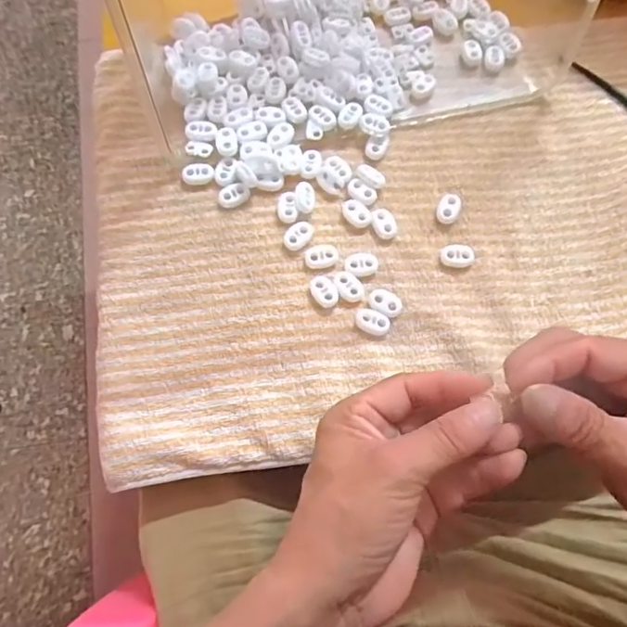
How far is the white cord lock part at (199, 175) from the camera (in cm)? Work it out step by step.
Edge pixels: (181, 173), (214, 173)
Actual size ≈ 2.3 cm
Size in the image = 214 - 181 = 33 px
Focal length ≈ 520 px
Depth = focal length * actual size / size in the image = 520 * 2.3 / 33 = 36.2 cm
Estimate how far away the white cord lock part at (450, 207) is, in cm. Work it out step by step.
Edge pixels: (449, 193), (449, 225)
Actual size ≈ 2.2 cm
Size in the image = 225 - 193 = 32 px
Depth = focal length * actual size / size in the image = 520 * 2.2 / 32 = 35.8 cm
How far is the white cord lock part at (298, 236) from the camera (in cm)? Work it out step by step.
Edge pixels: (283, 236), (313, 236)
Actual size ≈ 2.0 cm
Size in the image = 313 - 283 = 30 px
Depth = focal length * actual size / size in the image = 520 * 2.0 / 30 = 34.7 cm
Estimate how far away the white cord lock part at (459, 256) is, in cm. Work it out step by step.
Edge pixels: (438, 256), (475, 256)
Actual size ≈ 2.5 cm
Size in the image = 475 - 438 = 37 px
Depth = focal length * actual size / size in the image = 520 * 2.5 / 37 = 35.1 cm
